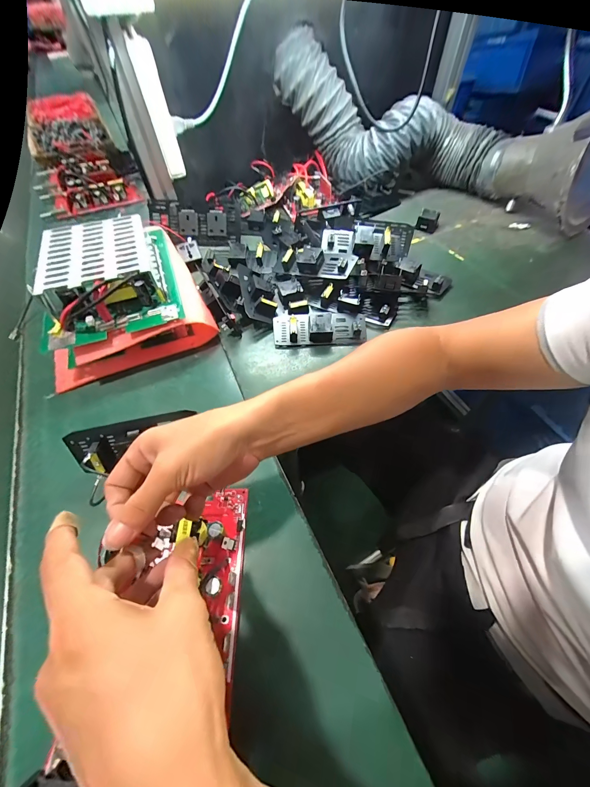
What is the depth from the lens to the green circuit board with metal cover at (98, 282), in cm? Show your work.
Edges: (29, 299), (171, 265)
True span parallel to the image plane ~ 21.6 cm
Span in pixels = sqrt((171 - 29)**2 + (299 - 265)**2) = 146 px
Focal length ~ 290 px
Distance = focal length * true span / span in pixels = 290 * 21.6 / 146 = 42.9 cm
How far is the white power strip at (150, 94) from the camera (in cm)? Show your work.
Edges: (132, 26), (177, 179)
True span parallel to the image plane ~ 27.2 cm
Span in pixels = sqrt((177 - 132)**2 + (179 - 26)**2) = 159 px
Distance = focal length * true span / span in pixels = 290 * 27.2 / 159 = 49.6 cm
